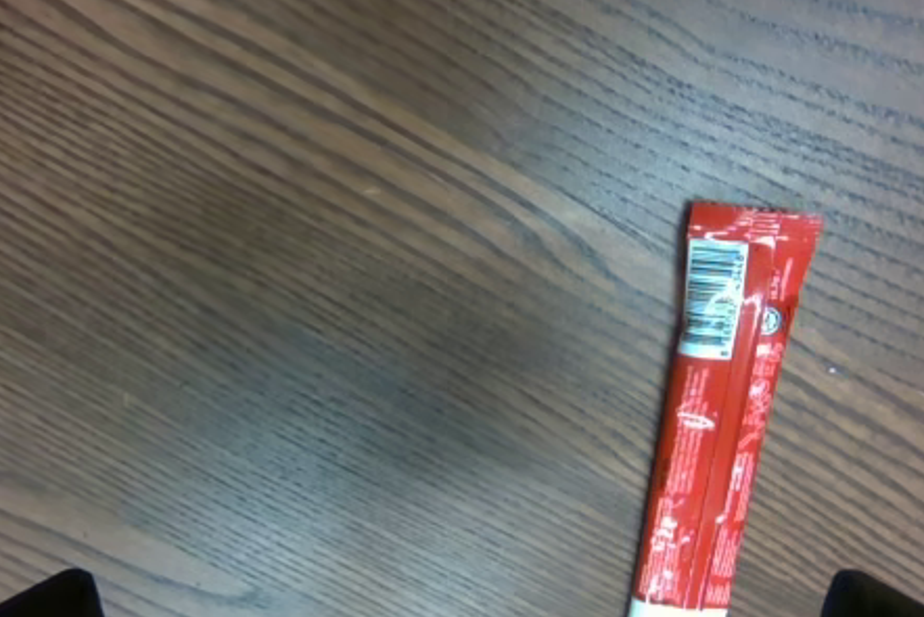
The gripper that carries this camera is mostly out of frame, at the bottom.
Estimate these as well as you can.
Robot, how far forward along the tool axis is the slim red sachet near (751, 243) from your fingertips in cm? Number only.
11.3
Where does the slim red sachet near (751, 243) sit, left or right, with respect to the gripper?
right
camera view, up or down, to get the fingers pointed at the slim red sachet near (751, 243)
up
